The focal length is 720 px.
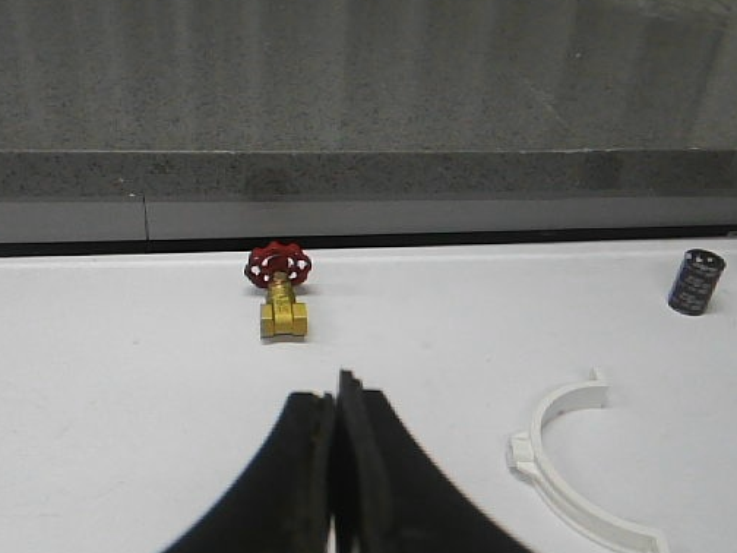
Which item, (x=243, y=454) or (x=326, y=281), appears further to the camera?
(x=326, y=281)

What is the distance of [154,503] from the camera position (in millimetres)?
401

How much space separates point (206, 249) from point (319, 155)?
0.133m

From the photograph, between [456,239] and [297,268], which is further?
[456,239]

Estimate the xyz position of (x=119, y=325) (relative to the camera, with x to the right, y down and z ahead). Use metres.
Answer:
(-0.185, 0.036, 0.525)

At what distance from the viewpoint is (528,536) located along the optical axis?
15.94 inches

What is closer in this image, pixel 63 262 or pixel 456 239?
pixel 63 262

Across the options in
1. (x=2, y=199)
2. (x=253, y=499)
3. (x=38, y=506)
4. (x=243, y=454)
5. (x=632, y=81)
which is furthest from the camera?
(x=632, y=81)

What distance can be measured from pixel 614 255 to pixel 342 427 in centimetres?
57.5

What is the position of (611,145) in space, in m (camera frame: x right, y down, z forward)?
(0.202, -0.109, 0.611)

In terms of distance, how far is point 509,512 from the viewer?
1.369ft

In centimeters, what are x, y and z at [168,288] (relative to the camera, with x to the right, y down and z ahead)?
(-15.9, 1.0, 56.6)

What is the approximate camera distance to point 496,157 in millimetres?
595

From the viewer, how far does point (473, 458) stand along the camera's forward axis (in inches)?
17.61

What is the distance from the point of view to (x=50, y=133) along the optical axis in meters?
0.560

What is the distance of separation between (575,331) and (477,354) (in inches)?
3.31

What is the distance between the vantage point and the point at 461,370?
0.512m

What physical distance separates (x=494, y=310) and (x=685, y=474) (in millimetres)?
179

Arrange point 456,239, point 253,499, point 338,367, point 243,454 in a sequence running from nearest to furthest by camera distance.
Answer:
point 253,499 → point 243,454 → point 338,367 → point 456,239

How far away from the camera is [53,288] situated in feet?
1.818

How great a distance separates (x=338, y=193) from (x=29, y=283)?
257mm

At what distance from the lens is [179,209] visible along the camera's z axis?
1.927 feet

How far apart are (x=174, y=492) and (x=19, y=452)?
100 millimetres
